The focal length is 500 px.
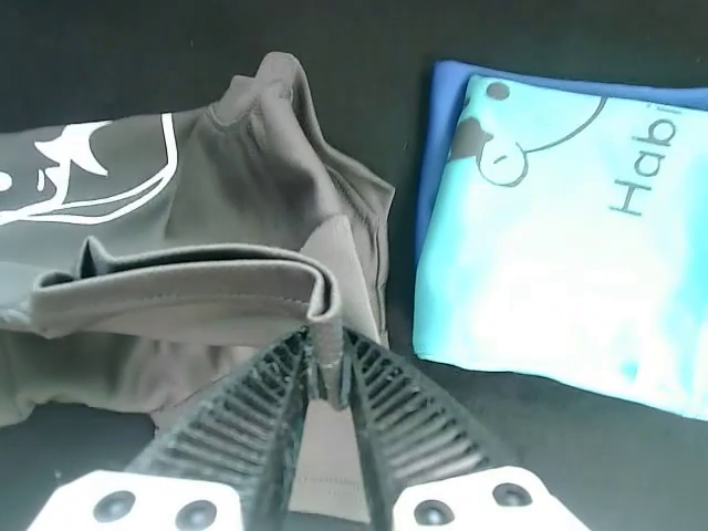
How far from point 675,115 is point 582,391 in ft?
0.504

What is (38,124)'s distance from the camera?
0.923 ft

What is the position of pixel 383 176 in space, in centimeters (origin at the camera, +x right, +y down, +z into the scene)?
(1.9, -4.6, 28.4)

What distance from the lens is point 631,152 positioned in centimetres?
25.1

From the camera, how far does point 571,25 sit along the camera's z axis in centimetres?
28.4

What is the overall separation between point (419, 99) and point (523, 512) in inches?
9.71

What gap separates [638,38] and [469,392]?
222mm

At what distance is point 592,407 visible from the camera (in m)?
0.285

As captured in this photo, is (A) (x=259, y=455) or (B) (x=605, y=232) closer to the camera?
(A) (x=259, y=455)

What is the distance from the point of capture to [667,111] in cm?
25.3

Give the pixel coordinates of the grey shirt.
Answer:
(200, 254)

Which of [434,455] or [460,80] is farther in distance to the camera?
[460,80]

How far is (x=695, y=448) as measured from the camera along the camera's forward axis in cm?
28.5

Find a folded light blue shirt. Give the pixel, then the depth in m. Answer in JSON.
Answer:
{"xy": [564, 278], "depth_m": 0.241}

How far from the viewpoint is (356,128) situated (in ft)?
0.932

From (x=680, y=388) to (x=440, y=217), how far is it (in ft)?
0.461

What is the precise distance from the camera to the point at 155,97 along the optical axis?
28.2 cm

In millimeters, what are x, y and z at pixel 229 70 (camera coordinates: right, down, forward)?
(-67, -105, 283)
